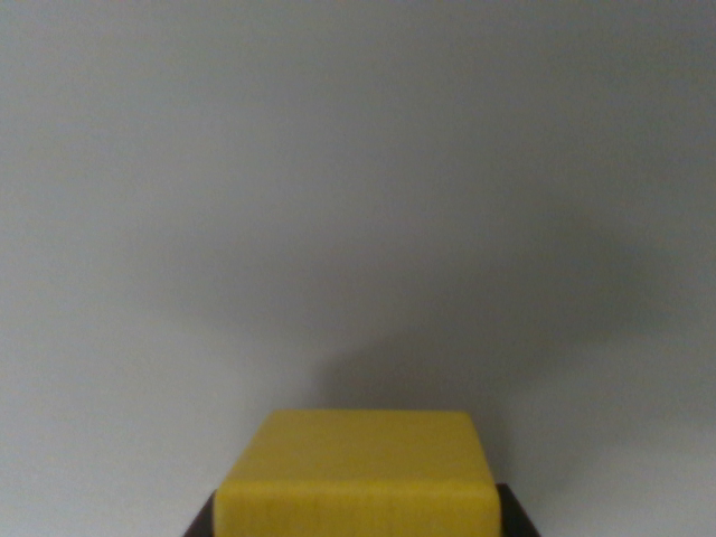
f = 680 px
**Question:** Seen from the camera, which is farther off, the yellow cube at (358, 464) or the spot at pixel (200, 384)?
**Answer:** spot at pixel (200, 384)

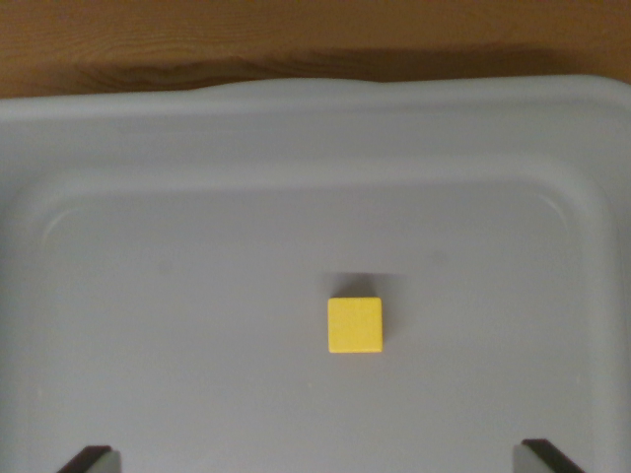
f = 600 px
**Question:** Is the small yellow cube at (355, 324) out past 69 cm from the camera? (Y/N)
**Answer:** N

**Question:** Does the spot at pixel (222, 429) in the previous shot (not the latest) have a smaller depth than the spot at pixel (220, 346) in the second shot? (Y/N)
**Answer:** Y

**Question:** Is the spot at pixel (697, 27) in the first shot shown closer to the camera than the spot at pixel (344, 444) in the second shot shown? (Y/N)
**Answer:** Y

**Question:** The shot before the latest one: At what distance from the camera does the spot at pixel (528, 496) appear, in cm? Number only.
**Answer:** 16.0

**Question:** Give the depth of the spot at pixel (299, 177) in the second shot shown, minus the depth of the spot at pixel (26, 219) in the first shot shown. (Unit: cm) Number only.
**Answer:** 37.6

